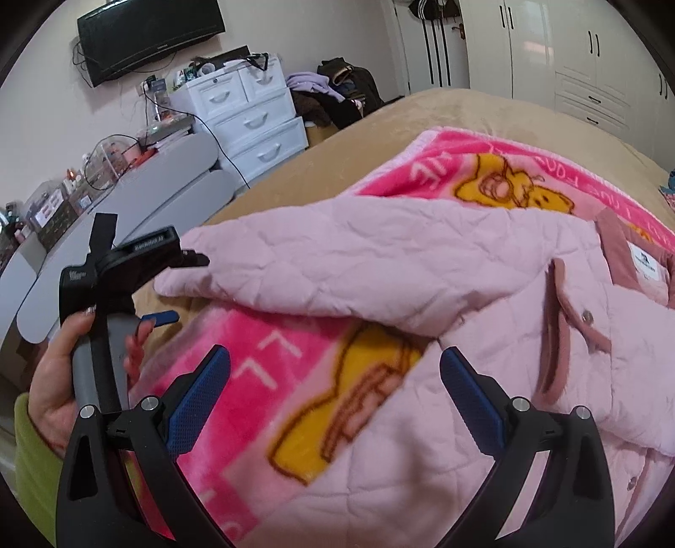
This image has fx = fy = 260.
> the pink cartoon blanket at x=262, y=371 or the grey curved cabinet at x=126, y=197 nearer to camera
The pink cartoon blanket, it seems.
